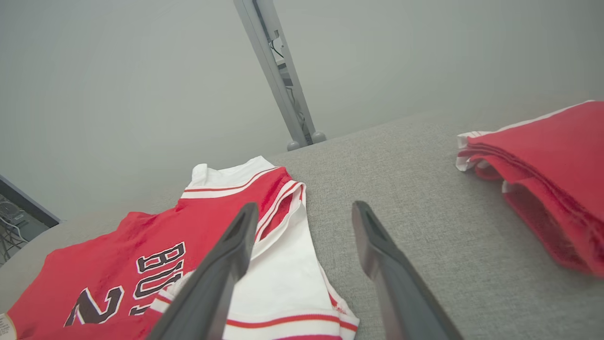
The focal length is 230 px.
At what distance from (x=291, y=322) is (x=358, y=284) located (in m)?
0.054

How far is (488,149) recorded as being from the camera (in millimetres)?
179

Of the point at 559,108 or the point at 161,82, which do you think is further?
the point at 161,82

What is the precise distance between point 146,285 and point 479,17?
73.2cm

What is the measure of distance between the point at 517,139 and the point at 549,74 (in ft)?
1.941

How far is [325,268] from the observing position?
18.5cm

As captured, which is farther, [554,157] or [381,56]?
[381,56]

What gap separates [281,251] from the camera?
201 mm

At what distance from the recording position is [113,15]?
48.7cm

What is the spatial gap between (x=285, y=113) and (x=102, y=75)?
46.9cm

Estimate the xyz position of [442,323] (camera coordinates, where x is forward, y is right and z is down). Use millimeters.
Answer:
(57, 36, 39)

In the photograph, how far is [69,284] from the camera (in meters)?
0.280

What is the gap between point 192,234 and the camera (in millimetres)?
271

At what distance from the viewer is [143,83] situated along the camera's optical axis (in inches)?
22.67

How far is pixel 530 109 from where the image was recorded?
0.874 ft

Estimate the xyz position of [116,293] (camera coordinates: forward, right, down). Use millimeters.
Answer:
(236, -195, 132)

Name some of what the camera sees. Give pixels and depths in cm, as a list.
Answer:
- garment [165, 245]: 27.2 cm

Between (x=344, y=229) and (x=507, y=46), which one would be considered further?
(x=507, y=46)
